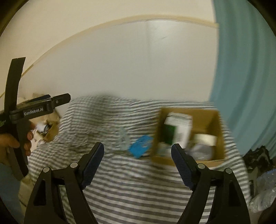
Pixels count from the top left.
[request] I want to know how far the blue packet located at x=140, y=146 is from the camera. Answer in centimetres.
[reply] 36.4 centimetres.
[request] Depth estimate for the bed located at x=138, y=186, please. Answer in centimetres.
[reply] 26.3 centimetres.
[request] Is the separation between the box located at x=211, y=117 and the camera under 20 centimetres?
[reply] Nope.
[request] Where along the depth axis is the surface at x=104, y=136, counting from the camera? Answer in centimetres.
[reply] 44.8 centimetres.
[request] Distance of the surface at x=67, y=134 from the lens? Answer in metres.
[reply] 0.450 metres.
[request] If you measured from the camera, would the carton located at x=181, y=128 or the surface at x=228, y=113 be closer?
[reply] The carton located at x=181, y=128.
